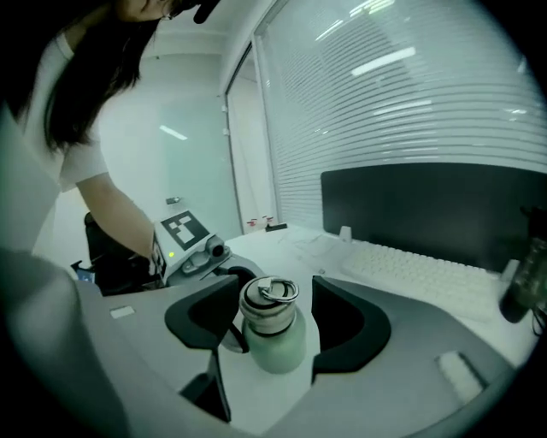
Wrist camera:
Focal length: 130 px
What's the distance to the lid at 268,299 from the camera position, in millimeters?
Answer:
In camera coordinates, the lid at 268,299 has a depth of 99 mm.
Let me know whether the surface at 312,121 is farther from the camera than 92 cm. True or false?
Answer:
False
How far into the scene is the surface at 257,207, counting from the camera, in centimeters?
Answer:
In camera coordinates, the surface at 257,207 has a depth of 191 cm.
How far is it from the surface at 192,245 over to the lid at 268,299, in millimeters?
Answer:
The vector from the surface at 192,245 to the lid at 268,299 has a length of 121 mm.
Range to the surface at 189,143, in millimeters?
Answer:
From the lens, the surface at 189,143 is about 1194 mm away.
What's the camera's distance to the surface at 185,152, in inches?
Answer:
From the lens, the surface at 185,152 is about 47 in away.
